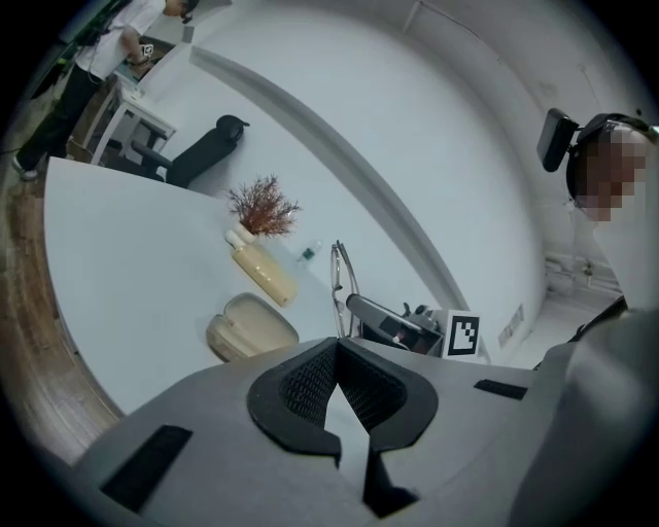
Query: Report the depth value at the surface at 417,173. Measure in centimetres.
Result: 81.5 centimetres
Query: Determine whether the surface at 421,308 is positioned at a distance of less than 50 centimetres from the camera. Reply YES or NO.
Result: YES
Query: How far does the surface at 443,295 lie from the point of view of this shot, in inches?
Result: 44.8 inches
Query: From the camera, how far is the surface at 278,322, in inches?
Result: 12.5 inches
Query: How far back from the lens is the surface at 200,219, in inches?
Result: 16.1 inches
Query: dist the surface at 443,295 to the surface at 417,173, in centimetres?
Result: 98.1 centimetres
